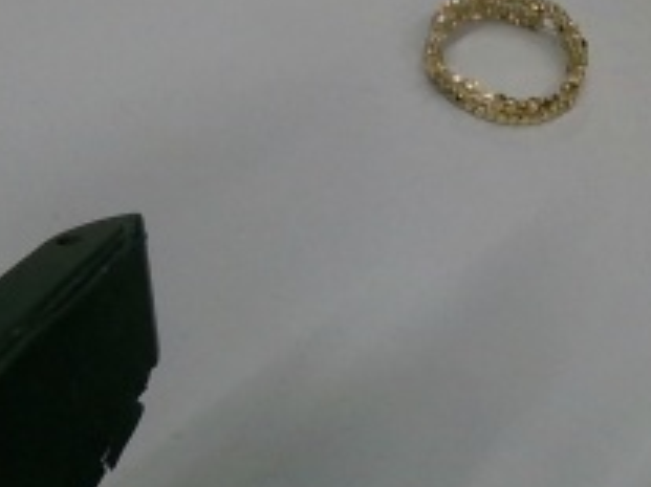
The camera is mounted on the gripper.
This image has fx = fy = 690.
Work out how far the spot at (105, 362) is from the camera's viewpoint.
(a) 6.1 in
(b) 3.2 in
b
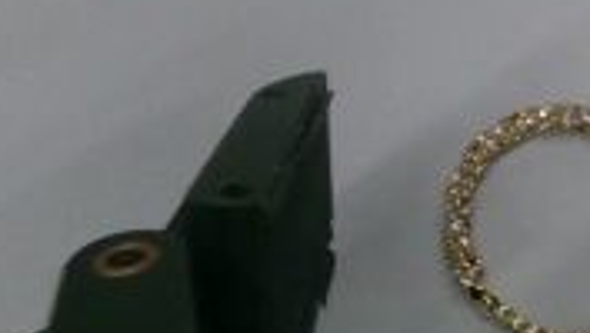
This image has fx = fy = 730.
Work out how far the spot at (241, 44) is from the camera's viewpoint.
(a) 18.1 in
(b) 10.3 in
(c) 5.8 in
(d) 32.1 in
c
